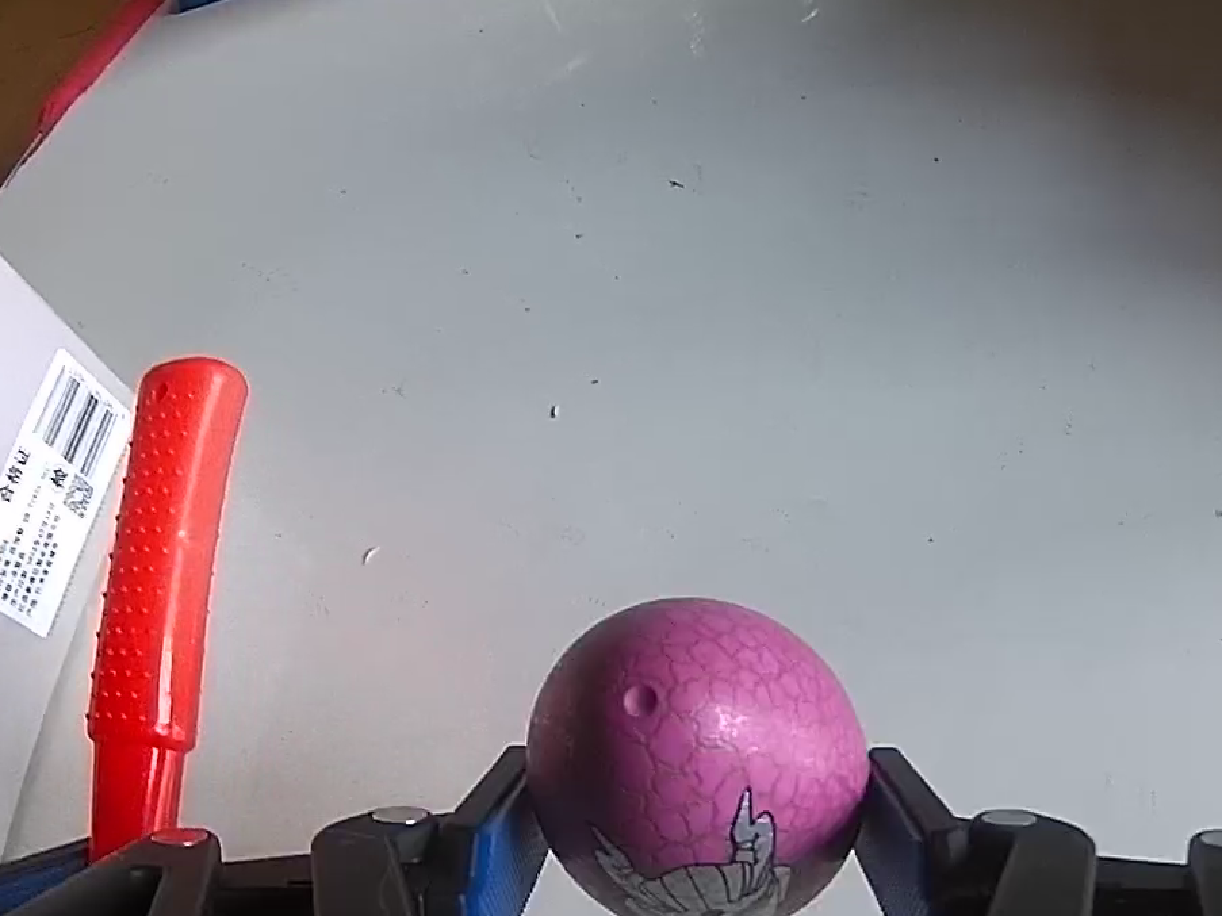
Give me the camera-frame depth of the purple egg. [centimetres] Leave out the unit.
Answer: 10.4
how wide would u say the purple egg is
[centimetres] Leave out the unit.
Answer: 4.1
